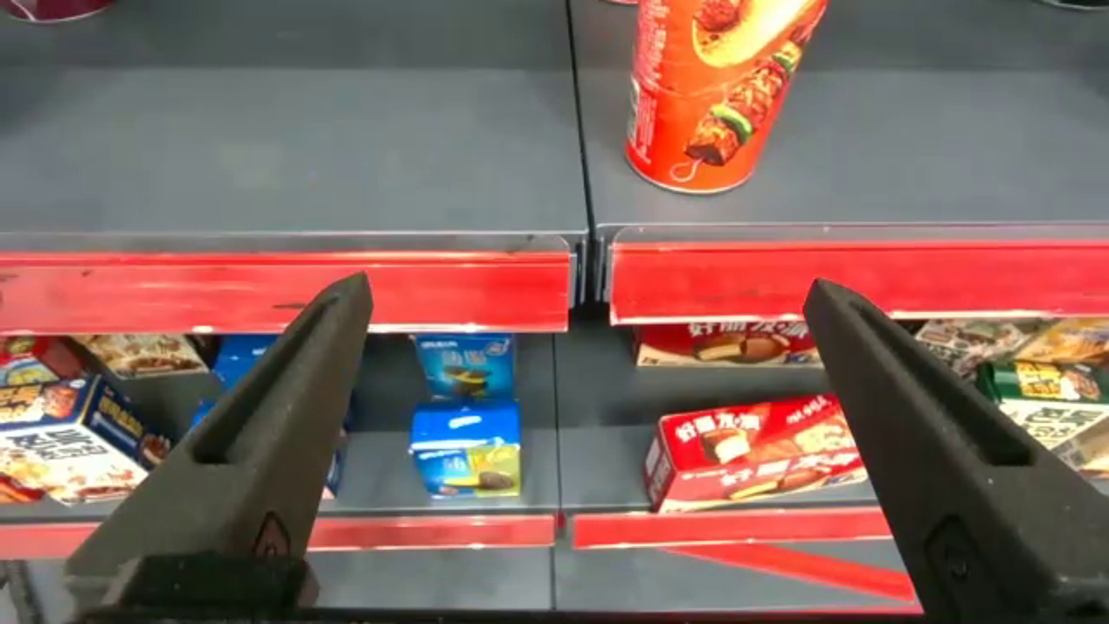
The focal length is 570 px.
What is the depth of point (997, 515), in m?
0.070
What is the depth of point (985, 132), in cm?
31.3
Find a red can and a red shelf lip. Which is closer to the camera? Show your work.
Red can: pixel (718, 45), depth ≈ 22.5 cm
Red shelf lip: pixel (47, 539), depth ≈ 56.9 cm
Compare the depths: 22.5 < 56.9
Closer to the camera: red can
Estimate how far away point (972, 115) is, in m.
0.321
